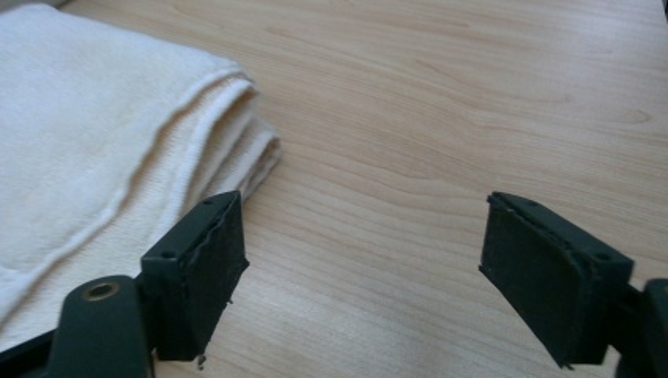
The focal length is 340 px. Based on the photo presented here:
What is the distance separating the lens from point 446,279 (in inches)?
5.68

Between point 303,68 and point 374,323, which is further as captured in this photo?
point 303,68

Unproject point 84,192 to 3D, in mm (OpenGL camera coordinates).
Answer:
(-93, -2, -128)

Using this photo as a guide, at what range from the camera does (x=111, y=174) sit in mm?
130

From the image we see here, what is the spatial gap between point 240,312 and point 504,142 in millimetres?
160

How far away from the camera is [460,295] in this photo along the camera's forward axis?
0.140 m

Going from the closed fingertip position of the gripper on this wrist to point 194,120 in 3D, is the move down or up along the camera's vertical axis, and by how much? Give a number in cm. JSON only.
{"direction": "up", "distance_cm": 3.3}

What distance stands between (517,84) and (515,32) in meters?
0.061

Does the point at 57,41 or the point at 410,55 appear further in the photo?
the point at 410,55

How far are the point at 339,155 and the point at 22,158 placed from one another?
0.135m

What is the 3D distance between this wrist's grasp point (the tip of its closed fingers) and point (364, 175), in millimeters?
66

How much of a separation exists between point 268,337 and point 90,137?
108mm

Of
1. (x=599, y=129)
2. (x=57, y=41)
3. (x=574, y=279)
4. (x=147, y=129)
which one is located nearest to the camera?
(x=574, y=279)

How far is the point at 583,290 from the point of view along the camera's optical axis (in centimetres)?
6.3

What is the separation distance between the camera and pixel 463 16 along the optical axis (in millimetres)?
262

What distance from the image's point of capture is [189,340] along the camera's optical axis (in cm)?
6.6

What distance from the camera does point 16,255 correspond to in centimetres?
11.4

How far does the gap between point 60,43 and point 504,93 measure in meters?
0.238

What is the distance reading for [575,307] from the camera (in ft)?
0.212

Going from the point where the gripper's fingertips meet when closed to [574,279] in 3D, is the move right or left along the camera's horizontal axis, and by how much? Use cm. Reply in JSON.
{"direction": "right", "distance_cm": 3.7}

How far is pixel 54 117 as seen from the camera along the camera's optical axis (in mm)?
141

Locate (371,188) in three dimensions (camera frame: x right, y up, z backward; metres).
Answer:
(0.019, 0.000, -0.173)

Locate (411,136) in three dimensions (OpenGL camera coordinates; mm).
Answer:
(44, 29, -192)

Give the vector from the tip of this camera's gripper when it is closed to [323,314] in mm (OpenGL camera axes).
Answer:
(-13, -44, -25)

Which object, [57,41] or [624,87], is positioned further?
[624,87]

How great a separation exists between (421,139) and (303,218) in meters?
0.080

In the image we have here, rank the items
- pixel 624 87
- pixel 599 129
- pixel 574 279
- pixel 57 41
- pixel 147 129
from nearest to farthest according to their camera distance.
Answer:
1. pixel 574 279
2. pixel 147 129
3. pixel 57 41
4. pixel 599 129
5. pixel 624 87
